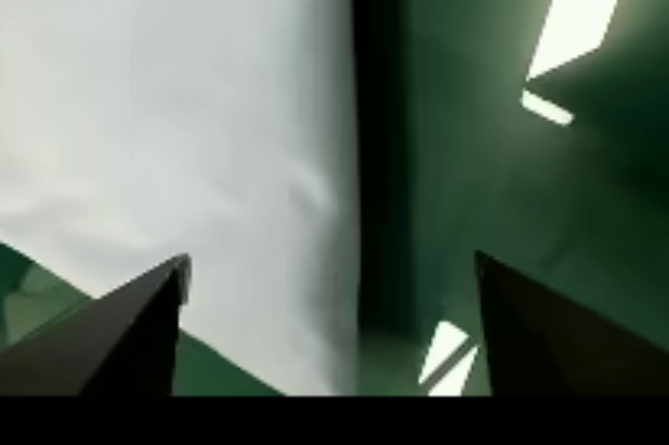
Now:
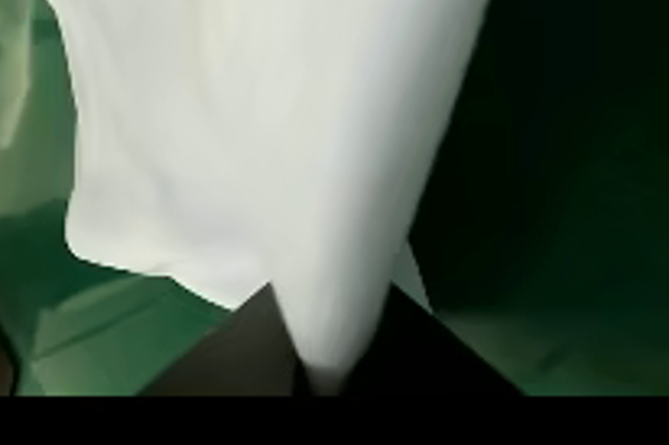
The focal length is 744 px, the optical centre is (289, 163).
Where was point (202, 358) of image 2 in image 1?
on the gripper
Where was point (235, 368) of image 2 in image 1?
on the gripper
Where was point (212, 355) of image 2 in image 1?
on the gripper
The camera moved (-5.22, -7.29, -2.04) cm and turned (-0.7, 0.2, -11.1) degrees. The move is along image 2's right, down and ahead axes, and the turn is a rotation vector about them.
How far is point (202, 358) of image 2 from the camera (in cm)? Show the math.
Same point in image 1: it moves with the camera, so can't triangulate
Depth ≈ 11.7 cm
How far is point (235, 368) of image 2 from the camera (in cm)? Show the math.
Same point in image 1: it moves with the camera, so can't triangulate
Depth ≈ 11.2 cm
